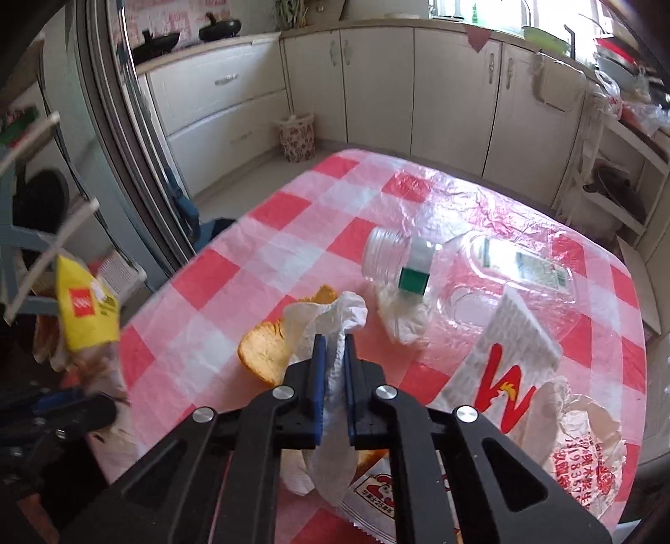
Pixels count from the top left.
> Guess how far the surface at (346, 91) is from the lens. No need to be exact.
1042 millimetres.
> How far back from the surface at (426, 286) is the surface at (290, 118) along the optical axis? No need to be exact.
1050 millimetres.
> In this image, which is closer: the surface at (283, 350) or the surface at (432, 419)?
The surface at (432, 419).
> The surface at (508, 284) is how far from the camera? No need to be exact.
129 millimetres.
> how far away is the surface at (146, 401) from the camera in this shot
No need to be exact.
142 millimetres.
